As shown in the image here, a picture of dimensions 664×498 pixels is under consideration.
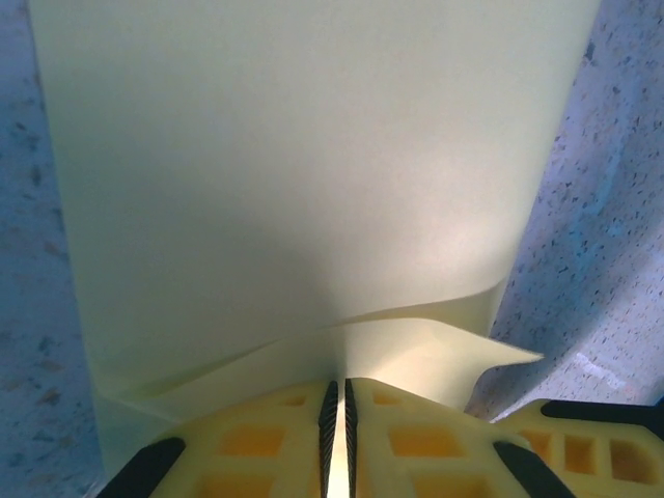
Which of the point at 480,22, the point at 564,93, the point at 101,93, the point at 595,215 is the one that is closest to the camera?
the point at 101,93

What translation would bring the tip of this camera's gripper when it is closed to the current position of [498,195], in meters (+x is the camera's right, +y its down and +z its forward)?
(0.039, -0.047, 0.005)

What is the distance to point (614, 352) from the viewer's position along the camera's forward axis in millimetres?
204

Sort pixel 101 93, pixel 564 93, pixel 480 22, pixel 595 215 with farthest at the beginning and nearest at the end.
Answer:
pixel 595 215 > pixel 564 93 > pixel 480 22 > pixel 101 93

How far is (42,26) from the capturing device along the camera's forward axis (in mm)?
43

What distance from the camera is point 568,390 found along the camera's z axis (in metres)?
0.188

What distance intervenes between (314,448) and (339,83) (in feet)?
0.184

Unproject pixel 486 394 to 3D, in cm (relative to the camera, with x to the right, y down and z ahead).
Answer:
(5.4, 5.1, 14.0)

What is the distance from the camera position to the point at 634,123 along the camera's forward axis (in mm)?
121

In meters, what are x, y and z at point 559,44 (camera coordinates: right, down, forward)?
(0.050, -0.045, 0.088)

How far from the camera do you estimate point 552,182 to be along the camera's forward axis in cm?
10.9

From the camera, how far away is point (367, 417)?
0.226 ft

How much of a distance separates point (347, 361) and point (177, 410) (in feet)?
0.120

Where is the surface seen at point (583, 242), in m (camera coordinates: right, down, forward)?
(0.084, -0.002, 0.134)

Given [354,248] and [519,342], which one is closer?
[354,248]

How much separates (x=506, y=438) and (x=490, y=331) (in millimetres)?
64

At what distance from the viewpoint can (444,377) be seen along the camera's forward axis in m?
0.119

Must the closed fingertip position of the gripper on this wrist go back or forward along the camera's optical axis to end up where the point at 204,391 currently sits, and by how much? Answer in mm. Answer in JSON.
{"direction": "back", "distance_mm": 21}

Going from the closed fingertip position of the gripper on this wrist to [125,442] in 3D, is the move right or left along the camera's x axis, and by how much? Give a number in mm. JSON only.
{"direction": "left", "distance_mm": 36}

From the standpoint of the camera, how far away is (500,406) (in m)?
0.151

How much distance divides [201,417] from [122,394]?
0.014 metres

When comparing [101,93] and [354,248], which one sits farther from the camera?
[354,248]

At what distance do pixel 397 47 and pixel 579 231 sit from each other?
0.099 m

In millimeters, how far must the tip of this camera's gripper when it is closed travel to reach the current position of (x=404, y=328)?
22

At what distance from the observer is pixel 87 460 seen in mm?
66

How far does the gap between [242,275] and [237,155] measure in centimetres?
2.0

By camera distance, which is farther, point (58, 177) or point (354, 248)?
point (354, 248)
